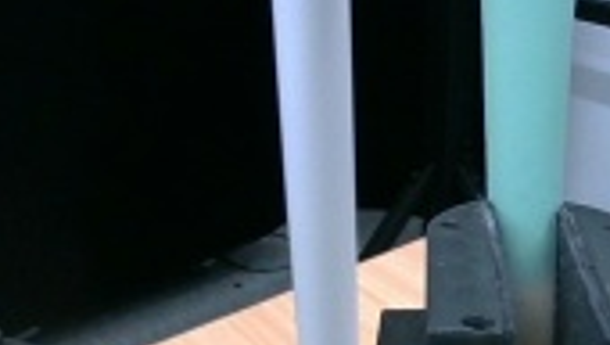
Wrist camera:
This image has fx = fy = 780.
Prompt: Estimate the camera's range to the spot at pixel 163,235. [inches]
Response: 66.1 in

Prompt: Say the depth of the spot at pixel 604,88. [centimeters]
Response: 160.8 cm

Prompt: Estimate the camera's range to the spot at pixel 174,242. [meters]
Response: 1.697 m

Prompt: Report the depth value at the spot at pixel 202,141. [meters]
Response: 1.663 m

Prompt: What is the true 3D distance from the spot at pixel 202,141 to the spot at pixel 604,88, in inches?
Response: 33.6 in

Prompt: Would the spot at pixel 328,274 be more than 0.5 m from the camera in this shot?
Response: no

